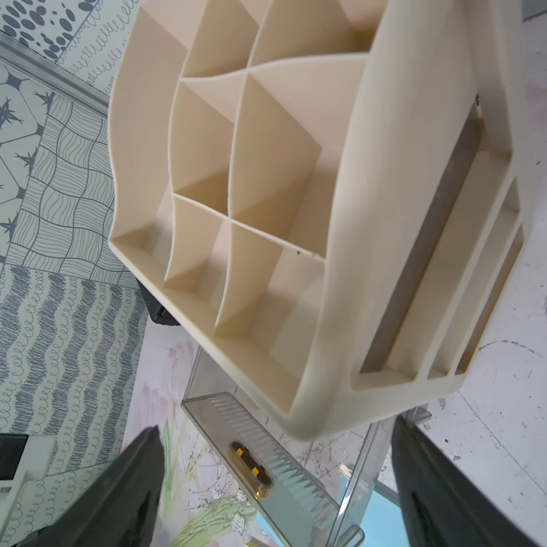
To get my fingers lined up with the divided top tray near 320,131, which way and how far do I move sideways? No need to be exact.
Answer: right by 2 centimetres
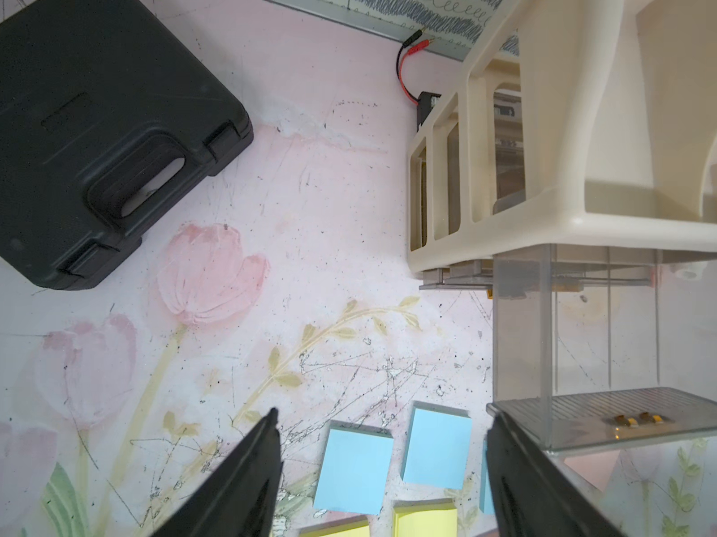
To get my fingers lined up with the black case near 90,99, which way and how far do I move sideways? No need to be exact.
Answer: left by 26 centimetres
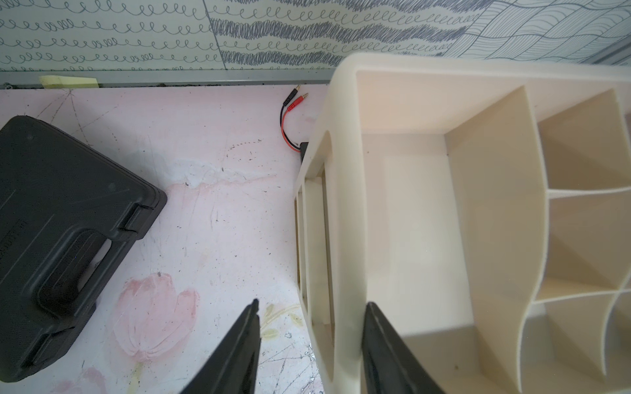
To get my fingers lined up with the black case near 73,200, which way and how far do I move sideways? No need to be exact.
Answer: left by 28 centimetres
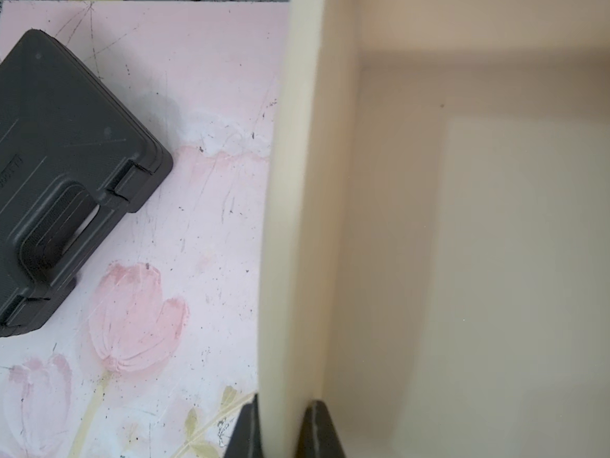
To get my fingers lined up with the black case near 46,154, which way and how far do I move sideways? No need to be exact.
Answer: left by 22 centimetres
